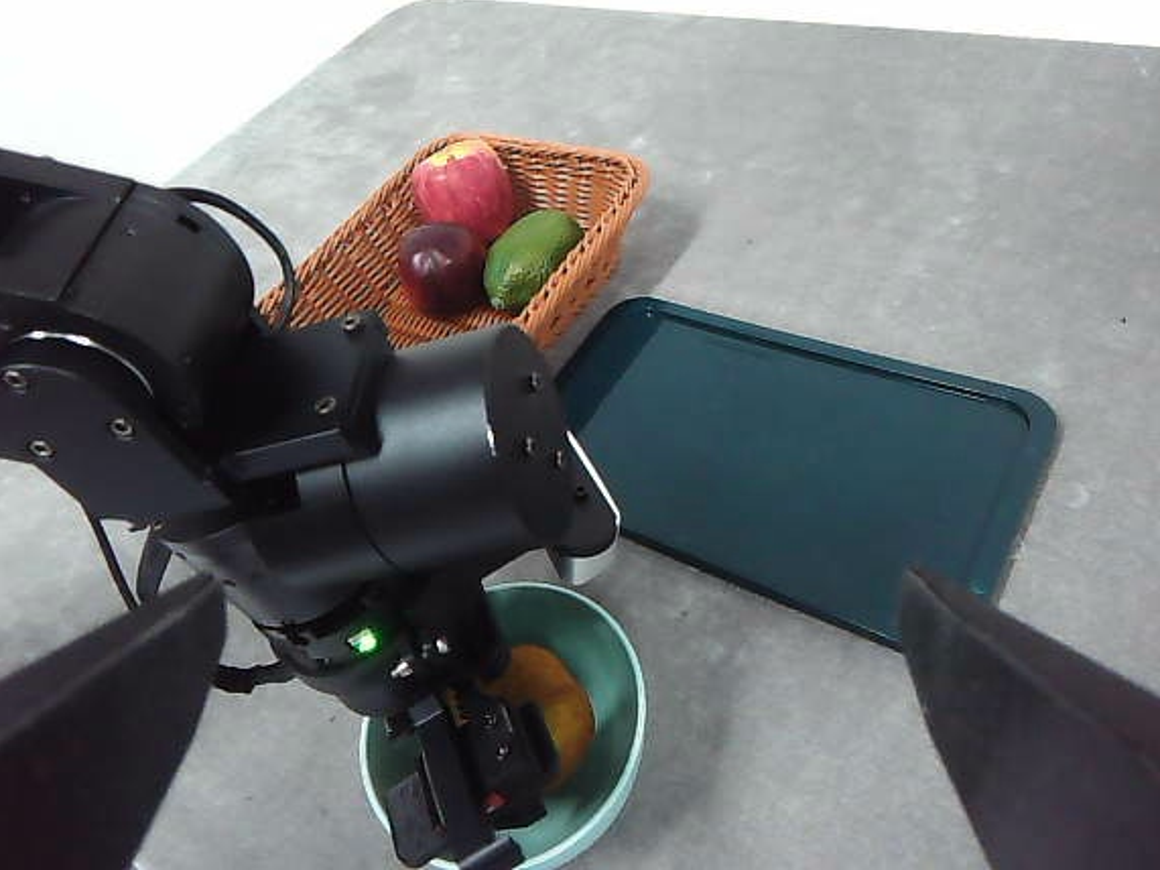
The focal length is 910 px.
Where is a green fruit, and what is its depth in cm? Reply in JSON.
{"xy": [531, 255], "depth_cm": 57.9}
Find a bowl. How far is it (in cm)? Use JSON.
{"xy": [620, 677], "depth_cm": 38.9}
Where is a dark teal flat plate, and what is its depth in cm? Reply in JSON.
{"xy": [809, 472], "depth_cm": 48.3}
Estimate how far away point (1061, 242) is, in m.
0.564
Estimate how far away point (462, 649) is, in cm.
32.6
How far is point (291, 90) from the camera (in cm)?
96.1
